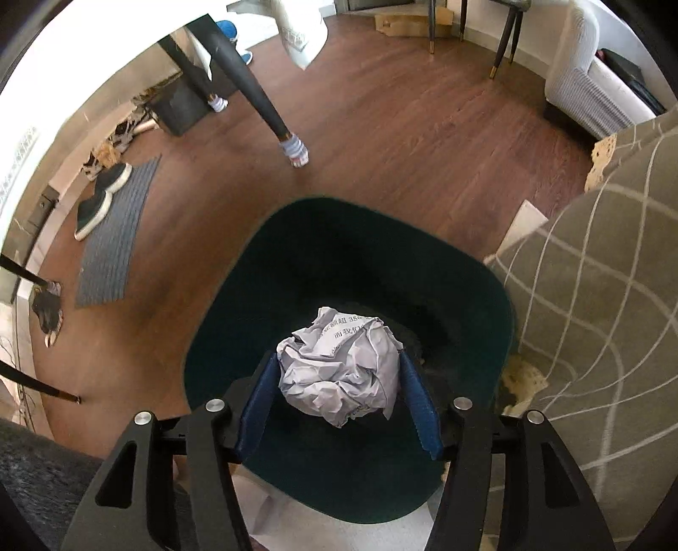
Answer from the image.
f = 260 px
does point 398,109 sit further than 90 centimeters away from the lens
no
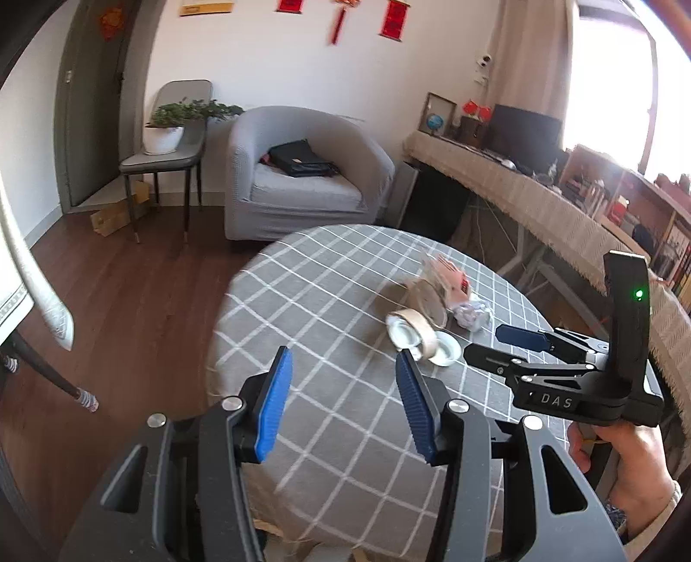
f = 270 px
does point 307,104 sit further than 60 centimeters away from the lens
yes
